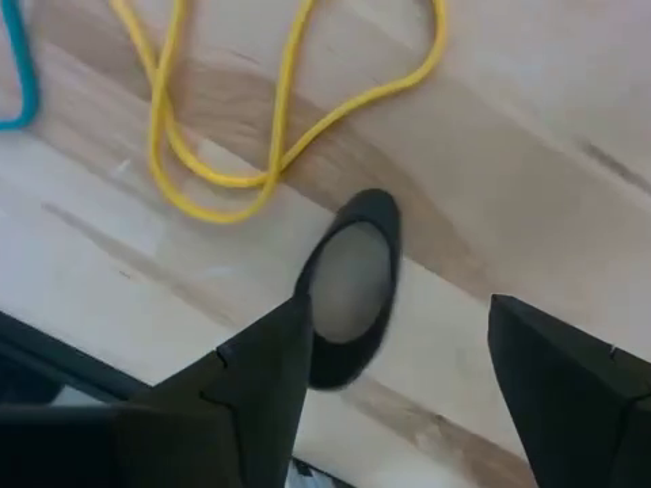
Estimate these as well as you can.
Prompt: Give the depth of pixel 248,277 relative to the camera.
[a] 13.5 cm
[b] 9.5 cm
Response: a

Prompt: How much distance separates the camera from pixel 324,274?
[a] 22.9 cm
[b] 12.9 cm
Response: b

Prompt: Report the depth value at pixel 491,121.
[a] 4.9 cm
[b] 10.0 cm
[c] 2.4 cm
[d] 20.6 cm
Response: b

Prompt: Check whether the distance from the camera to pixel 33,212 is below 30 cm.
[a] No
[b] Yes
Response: b

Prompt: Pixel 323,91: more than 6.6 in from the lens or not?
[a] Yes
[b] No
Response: b

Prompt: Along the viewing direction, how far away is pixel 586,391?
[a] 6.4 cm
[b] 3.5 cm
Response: a

